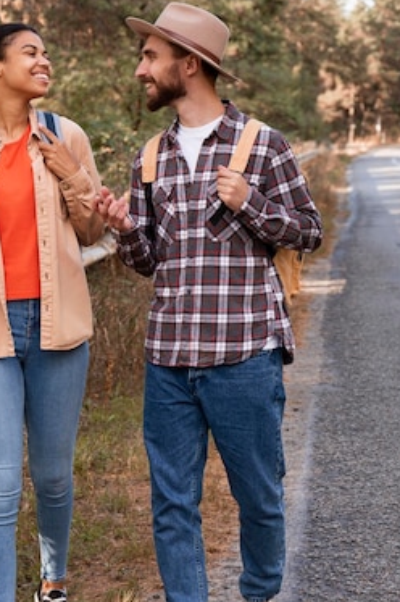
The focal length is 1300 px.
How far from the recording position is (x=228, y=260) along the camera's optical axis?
146 inches

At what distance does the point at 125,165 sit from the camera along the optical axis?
476 inches

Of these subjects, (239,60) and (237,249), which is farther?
(239,60)

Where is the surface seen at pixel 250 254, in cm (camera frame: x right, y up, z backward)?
(15, 13, -374)

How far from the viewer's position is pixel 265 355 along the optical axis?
3751mm

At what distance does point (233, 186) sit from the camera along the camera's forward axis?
3565 mm

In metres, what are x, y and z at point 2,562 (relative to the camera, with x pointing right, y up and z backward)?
(-0.57, -0.76, -3.76)

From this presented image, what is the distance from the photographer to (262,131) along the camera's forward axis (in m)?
3.75

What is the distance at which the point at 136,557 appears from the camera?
4.84 meters

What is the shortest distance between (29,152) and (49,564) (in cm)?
129

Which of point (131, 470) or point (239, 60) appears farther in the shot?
point (239, 60)

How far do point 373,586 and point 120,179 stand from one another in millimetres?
7182

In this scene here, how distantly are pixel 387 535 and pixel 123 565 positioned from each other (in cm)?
109

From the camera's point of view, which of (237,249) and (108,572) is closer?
(237,249)

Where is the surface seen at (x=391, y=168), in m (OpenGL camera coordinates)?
(7.32, 5.07, -49.91)

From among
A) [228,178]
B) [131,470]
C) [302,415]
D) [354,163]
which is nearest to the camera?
[228,178]

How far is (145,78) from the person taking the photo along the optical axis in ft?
12.3

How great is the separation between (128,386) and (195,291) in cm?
393

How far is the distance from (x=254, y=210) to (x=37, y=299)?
695 mm

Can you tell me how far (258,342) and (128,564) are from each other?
4.70ft

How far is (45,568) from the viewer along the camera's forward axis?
4086 mm

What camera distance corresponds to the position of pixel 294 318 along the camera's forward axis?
36.0 ft

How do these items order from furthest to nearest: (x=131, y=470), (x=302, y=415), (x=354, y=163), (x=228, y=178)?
(x=354, y=163) > (x=302, y=415) > (x=131, y=470) > (x=228, y=178)
